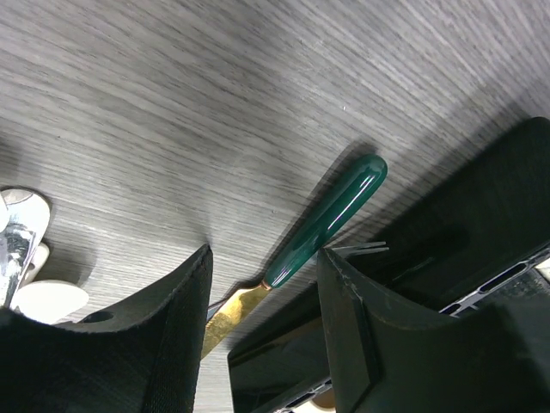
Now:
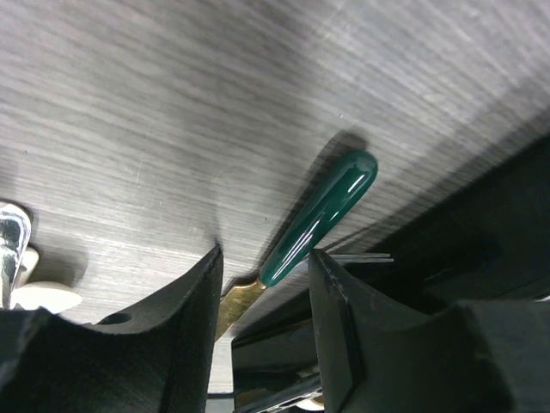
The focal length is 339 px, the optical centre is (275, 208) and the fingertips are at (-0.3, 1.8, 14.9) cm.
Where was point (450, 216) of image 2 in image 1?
[433, 209]
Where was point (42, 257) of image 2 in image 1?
[51, 255]
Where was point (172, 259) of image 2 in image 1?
[179, 256]
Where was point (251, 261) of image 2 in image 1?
[256, 259]
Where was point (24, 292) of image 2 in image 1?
[29, 290]
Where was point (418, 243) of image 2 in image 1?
[404, 236]
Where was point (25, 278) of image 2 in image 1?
[31, 277]
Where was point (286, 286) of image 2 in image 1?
[285, 287]
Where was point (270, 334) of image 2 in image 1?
[264, 347]
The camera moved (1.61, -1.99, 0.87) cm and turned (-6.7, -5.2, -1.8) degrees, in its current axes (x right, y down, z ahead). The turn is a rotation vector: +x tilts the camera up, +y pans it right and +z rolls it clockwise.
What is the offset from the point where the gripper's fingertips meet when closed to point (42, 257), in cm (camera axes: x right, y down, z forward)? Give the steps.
In image 1: (51, 255)
Lens distortion: small
Corrected for the turn = (51, 255) rotated by (6.7, 5.2, 1.8) degrees = (94, 207)
Parallax in x = 94 - 42 = 52 px
Pixels from centre = 94 - 275 = -181 px
Depth = (focal length * move right - pixels from centre * move ahead) / parallax = (339 * 1.61 - (-181) * 0.87) / 52 = (545.79 - (-157.47)) / 52 = 703.26 / 52 = 13.5 cm
Right of the camera = (x - centre x) * depth / focal length = (42 - 275) * 13.5 / 339 = -9.3 cm
Down from the camera = (y - centre y) * depth / focal length = (257 - 208) * 13.5 / 339 = 2.0 cm
Offset = (right, down, depth) - fingertips = (-9.3, 2.0, 13.5) - (-0.3, 1.8, 14.9) = (-9.0, 0.2, -1.4) cm
If I closed now, would that point be between the fingertips? no
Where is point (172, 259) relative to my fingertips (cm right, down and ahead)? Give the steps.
In image 1: (179, 256)
Lens distortion: small
Corrected for the turn = (179, 256) rotated by (6.7, 5.2, 1.8) degrees = (211, 213)
Parallax in y = 213 - 259 = -46 px
Pixels from centre = 213 - 208 = 5 px
Depth = (focal length * move down - pixels from centre * move ahead) / parallax = (339 * (-1.99) - 5 * 0.87) / (-46) = (-674.61 - 4.35) / (-46) = -678.96 / (-46) = 14.8 cm
Right of the camera = (x - centre x) * depth / focal length = (172 - 275) * 14.8 / 339 = -4.5 cm
Down from the camera = (y - centre y) * depth / focal length = (259 - 208) * 14.8 / 339 = 2.2 cm
Offset = (right, down, depth) - fingertips = (-4.5, 2.2, 14.8) - (-0.3, 1.8, 14.9) = (-4.2, 0.4, -0.1) cm
If I closed now, would that point be between the fingertips? maybe
